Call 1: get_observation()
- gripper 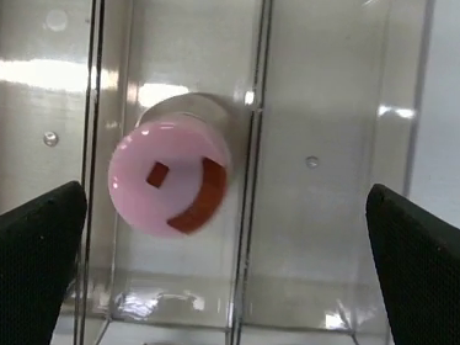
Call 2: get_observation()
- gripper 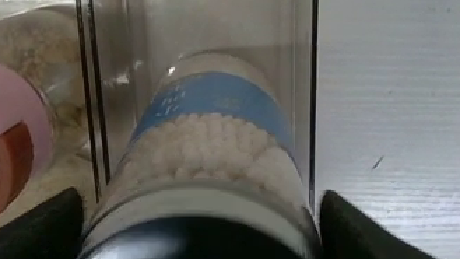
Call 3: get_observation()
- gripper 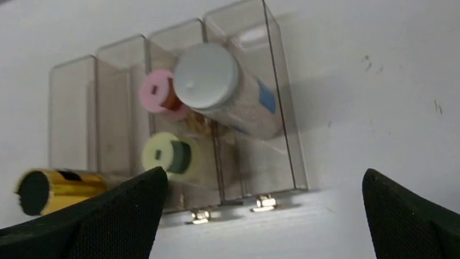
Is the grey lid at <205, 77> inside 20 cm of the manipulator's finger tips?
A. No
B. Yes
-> B
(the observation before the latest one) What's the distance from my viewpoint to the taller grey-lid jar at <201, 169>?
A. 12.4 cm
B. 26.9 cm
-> A
